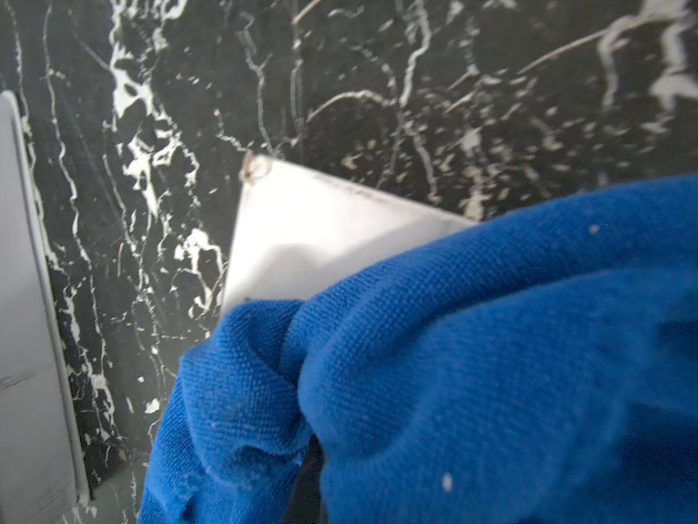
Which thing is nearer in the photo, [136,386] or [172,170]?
[172,170]

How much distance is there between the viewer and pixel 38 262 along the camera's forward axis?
0.632 feet

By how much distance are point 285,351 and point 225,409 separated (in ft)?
0.068

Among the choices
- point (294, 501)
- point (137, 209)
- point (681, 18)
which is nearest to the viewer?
point (294, 501)

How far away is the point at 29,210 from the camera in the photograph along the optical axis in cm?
18.8

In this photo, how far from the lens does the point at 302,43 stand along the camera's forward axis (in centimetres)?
12.1

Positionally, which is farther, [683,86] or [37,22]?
[37,22]

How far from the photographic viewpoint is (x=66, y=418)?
0.671 feet

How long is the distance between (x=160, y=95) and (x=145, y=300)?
0.103m

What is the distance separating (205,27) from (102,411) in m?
0.223

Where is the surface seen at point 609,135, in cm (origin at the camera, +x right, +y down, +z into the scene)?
(8.3, -3.8, 9.4)

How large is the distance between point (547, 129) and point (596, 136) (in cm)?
1.4

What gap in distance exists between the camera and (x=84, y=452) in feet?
0.671

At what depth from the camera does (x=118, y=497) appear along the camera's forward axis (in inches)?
7.88

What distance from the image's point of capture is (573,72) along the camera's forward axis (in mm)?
94

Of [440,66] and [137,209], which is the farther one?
[137,209]

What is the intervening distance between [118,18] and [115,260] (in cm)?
11.8

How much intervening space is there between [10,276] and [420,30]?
0.270 metres

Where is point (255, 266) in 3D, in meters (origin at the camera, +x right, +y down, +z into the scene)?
(-0.034, 0.001, 0.107)

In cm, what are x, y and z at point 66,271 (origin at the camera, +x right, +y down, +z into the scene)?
(-18.0, 0.6, 18.6)

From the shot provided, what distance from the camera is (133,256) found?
167mm

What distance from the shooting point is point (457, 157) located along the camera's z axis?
0.354 ft

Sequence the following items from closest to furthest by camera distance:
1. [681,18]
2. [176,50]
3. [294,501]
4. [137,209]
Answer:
[294,501]
[681,18]
[176,50]
[137,209]
